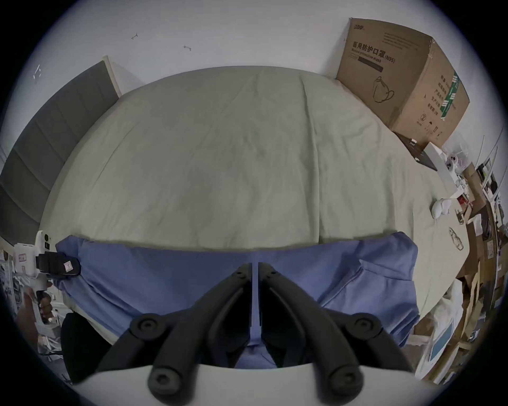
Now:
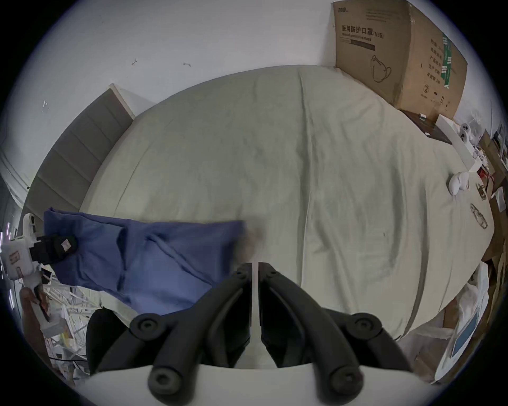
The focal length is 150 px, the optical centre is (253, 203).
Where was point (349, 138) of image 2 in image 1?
[350, 153]
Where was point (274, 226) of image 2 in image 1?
[277, 238]
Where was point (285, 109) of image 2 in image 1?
[288, 112]
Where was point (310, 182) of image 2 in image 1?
[314, 194]
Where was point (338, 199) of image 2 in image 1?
[339, 214]
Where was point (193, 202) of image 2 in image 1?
[181, 200]
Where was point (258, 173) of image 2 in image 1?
[259, 176]
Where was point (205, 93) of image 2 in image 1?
[201, 81]
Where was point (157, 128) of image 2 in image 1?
[144, 110]
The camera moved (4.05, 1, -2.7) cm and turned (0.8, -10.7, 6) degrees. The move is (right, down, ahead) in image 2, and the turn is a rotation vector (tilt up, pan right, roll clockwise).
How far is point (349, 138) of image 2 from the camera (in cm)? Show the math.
Match in image 1: (350, 153)
Lens distortion: too large to triangulate
Estimated depth: about 25.8 cm
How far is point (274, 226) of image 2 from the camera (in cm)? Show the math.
Match in image 1: (277, 238)
Lens distortion: small
With the camera's turn undone = (277, 238) rotated by (-0.8, 10.7, -6) degrees = (311, 238)
Shift in x = 311 - 274 = 37 px
Pixels from centre = 311 - 253 = 58 px
Depth = (focal length * move right - pixels from centre * move ahead) / shift = (150 * 4.05 - 58 * (-2.7)) / 37 = (607.5 - (-156.6)) / 37 = 764.1 / 37 = 20.7 cm
